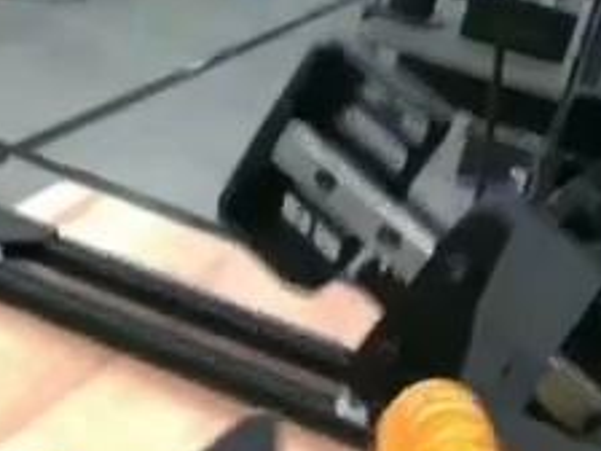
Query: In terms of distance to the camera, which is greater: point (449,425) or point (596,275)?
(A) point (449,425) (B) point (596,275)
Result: B
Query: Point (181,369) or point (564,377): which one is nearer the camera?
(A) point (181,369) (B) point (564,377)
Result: B
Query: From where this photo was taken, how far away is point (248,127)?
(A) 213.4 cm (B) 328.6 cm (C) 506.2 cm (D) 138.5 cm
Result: B
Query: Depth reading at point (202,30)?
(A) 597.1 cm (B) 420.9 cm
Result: B
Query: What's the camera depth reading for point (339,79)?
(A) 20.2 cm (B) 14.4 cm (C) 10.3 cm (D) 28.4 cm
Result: A
